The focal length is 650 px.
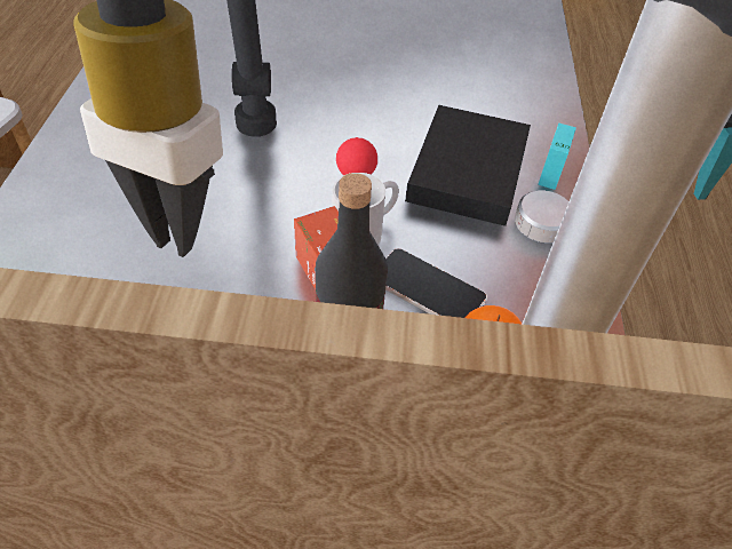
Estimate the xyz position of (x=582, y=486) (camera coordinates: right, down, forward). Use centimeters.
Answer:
(8.7, 8.5, 26.1)

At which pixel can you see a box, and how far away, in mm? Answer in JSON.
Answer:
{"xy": [557, 156], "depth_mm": 1007}

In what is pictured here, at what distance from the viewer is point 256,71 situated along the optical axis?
102.0 centimetres

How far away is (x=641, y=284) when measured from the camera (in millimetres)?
1747

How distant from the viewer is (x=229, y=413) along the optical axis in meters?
0.244

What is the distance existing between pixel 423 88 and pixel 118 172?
82.9cm

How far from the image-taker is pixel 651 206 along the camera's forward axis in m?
0.345

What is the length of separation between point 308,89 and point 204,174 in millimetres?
773

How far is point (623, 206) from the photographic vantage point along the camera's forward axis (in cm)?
34.9

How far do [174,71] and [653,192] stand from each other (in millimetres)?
297

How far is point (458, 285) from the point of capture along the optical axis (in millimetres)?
905

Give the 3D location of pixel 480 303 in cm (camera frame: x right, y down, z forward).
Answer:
(15.6, 4.0, 88.6)

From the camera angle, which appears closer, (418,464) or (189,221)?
(418,464)

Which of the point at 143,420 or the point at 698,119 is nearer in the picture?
the point at 143,420

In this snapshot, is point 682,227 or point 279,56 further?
point 682,227

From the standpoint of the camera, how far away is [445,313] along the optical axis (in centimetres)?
87.2

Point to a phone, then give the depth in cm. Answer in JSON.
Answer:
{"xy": [430, 286], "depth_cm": 90.1}

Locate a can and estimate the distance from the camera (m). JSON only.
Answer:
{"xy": [540, 215], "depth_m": 0.964}

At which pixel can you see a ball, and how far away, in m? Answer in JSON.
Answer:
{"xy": [357, 157], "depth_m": 0.996}

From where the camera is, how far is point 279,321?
0.700ft

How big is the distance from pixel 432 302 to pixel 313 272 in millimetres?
166
